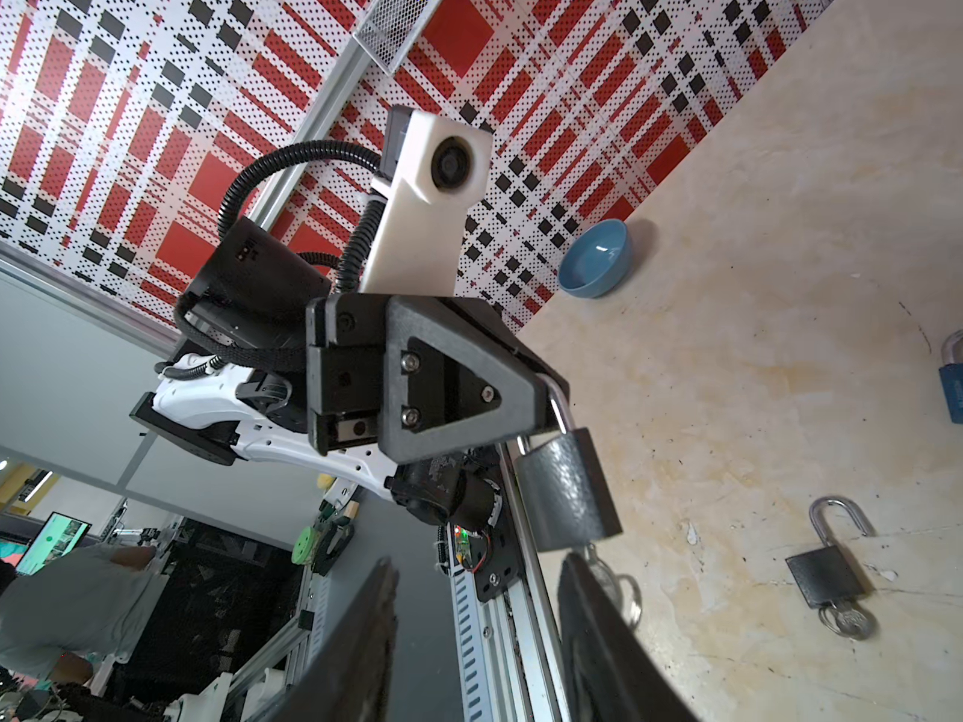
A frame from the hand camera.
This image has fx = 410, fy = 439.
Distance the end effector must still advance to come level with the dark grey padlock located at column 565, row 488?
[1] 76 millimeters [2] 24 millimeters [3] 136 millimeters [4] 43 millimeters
[2] 24 millimeters
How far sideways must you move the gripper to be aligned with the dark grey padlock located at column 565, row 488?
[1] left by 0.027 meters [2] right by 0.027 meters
[2] right by 0.027 meters
